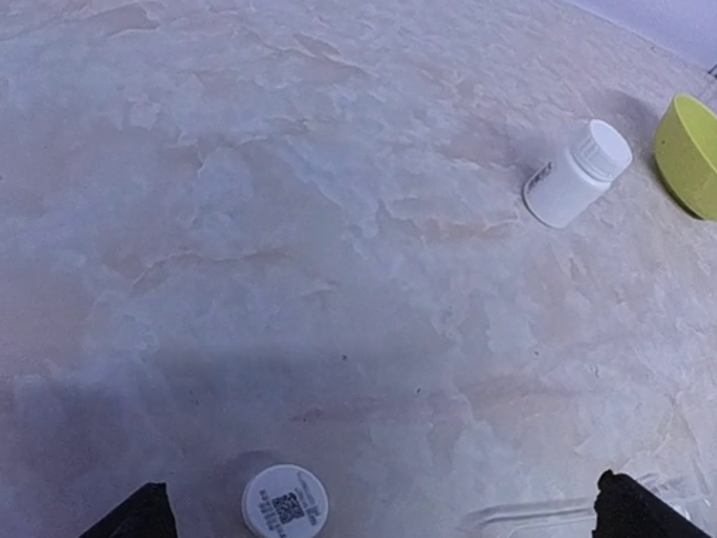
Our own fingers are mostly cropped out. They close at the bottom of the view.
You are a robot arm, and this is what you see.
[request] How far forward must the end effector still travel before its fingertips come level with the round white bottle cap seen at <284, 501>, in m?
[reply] 0.031 m.
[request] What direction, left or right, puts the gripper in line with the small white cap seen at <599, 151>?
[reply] Right.
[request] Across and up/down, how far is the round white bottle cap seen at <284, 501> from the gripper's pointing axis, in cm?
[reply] 3.0 cm left / 3.8 cm down.
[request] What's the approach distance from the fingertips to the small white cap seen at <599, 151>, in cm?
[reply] 15.8 cm.
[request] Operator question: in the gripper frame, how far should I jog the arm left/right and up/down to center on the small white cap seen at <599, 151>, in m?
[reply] 0.105 m right / 0.039 m up.
